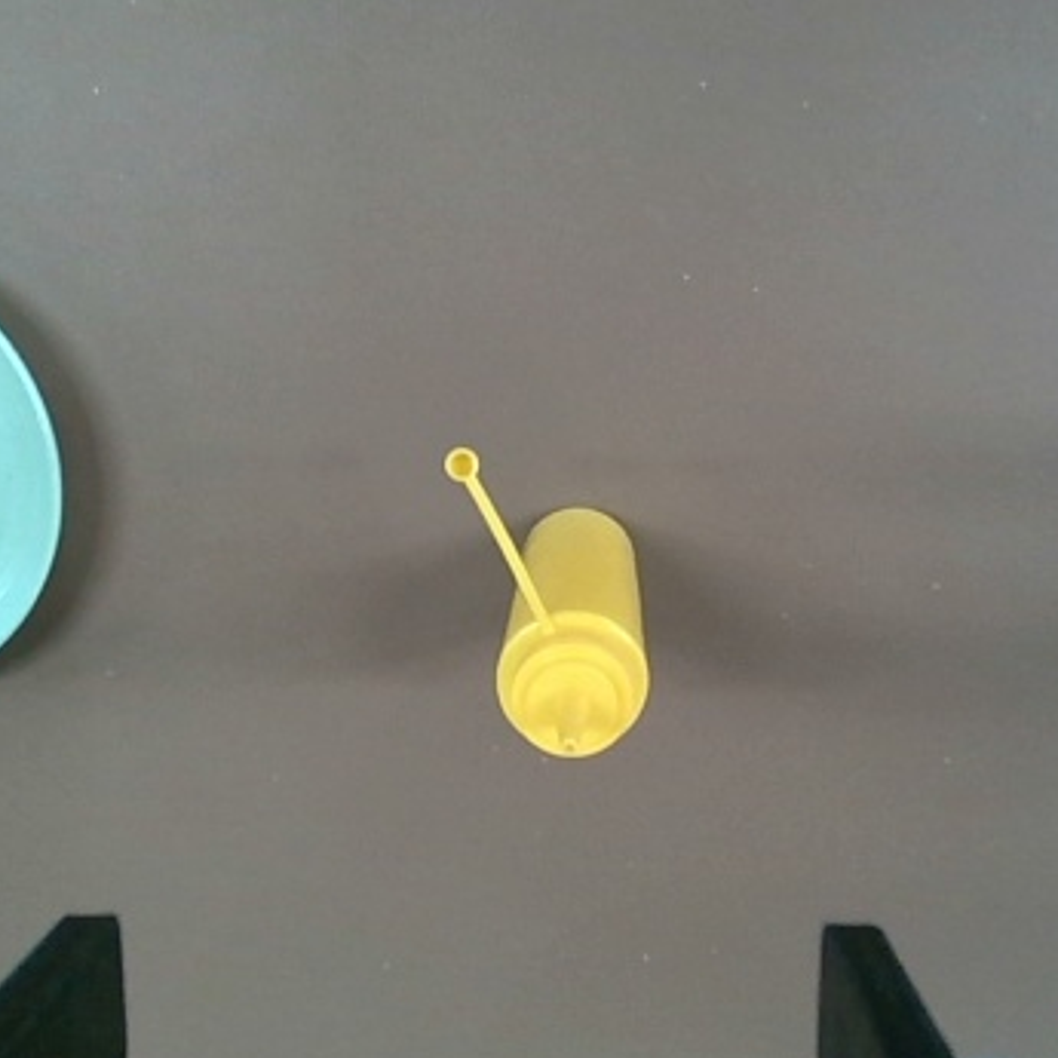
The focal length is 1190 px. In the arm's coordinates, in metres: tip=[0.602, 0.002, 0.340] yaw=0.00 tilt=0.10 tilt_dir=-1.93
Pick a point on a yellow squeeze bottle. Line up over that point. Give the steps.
Yellow squeeze bottle: at (575, 651)
Going straight down, the gripper lands at: (554, 487)
Error right in the picture ≈ 0.010 m
Error up in the picture ≈ -0.022 m
Picture right, in the arm's axes = (cos(yaw), sin(yaw)) = (cos(0.00), sin(0.00)) = (1.000, 0.000)
Picture up, in the arm's axes = (-sin(yaw), cos(yaw)) = (0.000, 1.000)
Move = error right · picture right + error up · picture up = 0.010 · (1.000, 0.000) + (-0.022) · (0.000, 1.000) = (0.010, -0.022) m
New position = tip + move = (0.602, 0.002) + (0.010, -0.022) = (0.612, -0.020) m
Distance to move = √(0.010² + (-0.022)²) = 0.024 m
Lined up before the move (within 0.02 m)? 0.024 ≥ 0.02, so no
